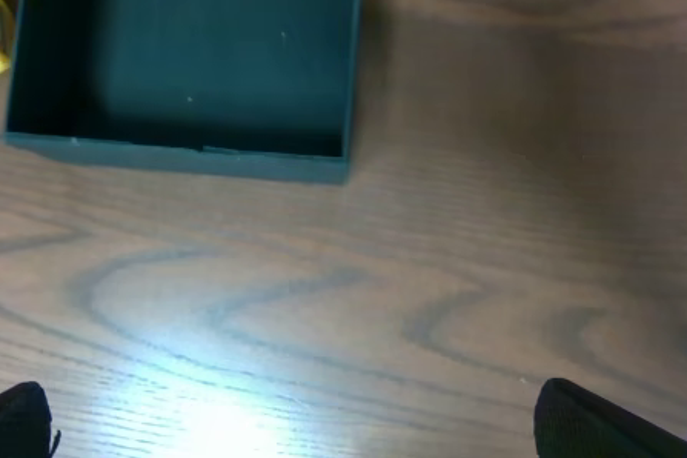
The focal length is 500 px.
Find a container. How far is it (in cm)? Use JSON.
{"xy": [185, 65], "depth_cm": 35.5}
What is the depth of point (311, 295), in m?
0.342
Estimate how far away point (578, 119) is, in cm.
33.6
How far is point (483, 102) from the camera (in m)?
0.340
